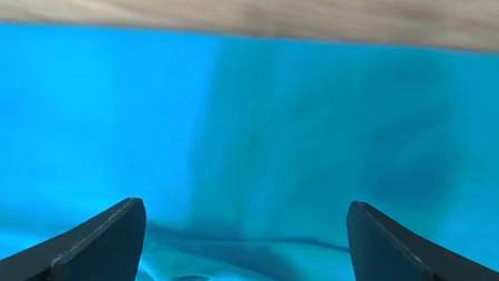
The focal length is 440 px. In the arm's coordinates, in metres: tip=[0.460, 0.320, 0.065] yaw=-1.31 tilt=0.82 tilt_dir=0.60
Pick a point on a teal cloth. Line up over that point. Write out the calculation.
Teal cloth: pixel (247, 141)
Spot straight below the gripper: (274, 191)
Gap right in the image ≈ -0.012 m
Gap up in the image ≈ 0.021 m
Image right, in the arm's axes = (cos(yaw), sin(yaw)) = (cos(-1.31), sin(-1.31)) = (0.258, -0.966)
Image up, in the arm's axes = (-sin(yaw), cos(yaw)) = (0.966, 0.258)
Move = gap right × image right + gap up × image up = -0.012 × (0.258, -0.966) + 0.021 × (0.966, 0.258) = (0.017, 0.017) m
Goal = tip + move = (0.460, 0.320) + (0.017, 0.017) = (0.477, 0.337) m
Distance to move = √(0.017² + 0.017²) = 0.024 m
Already lined up (within 0.02 m)? 0.024 ≥ 0.02, so no
